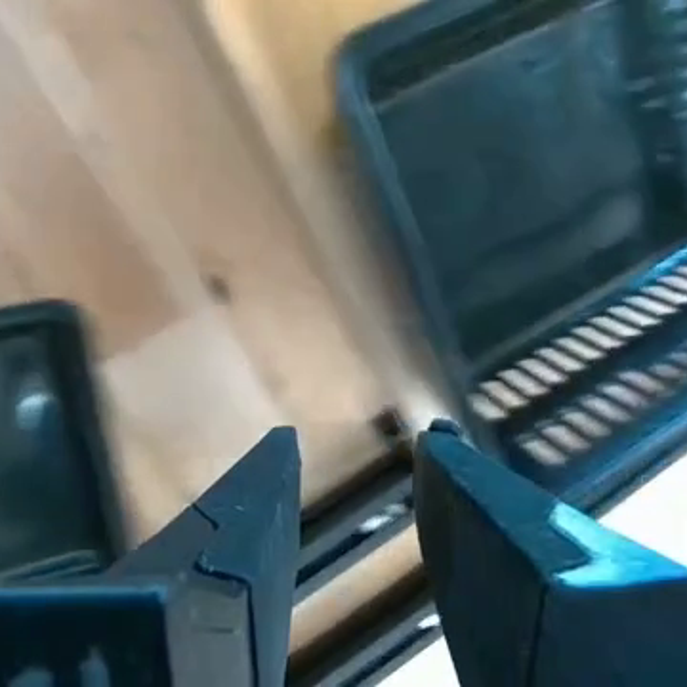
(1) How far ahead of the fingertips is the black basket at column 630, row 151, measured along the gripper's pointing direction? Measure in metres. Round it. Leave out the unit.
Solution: 0.17
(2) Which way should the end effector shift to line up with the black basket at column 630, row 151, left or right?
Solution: right
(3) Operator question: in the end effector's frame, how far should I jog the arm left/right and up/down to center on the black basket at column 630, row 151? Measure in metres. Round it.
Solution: right: 0.12 and up: 0.04
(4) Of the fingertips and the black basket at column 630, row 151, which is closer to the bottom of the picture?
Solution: the fingertips
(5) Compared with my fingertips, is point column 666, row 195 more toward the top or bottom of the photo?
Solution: top
